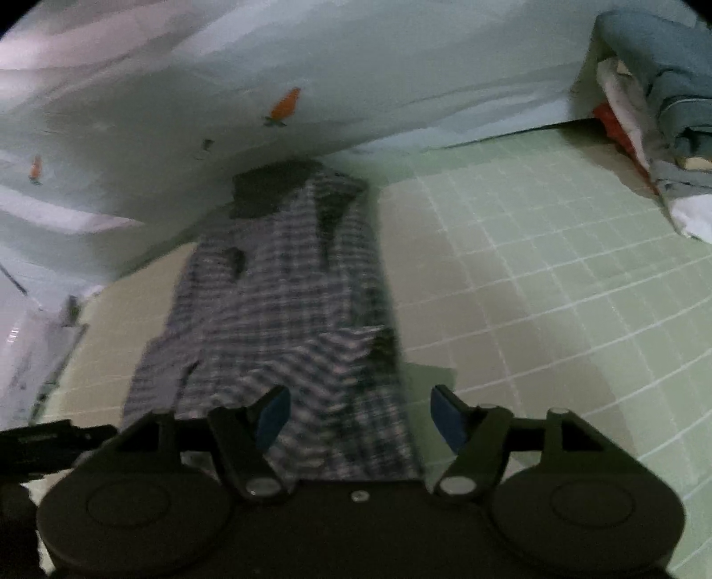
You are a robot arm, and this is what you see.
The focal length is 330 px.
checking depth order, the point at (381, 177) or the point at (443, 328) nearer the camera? the point at (443, 328)
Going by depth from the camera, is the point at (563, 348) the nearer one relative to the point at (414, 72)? yes
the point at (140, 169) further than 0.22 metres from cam yes
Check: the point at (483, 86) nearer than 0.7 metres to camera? yes
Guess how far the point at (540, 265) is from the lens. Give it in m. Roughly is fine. about 0.28 metres
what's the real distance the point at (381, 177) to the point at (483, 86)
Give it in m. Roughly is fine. about 0.20 metres
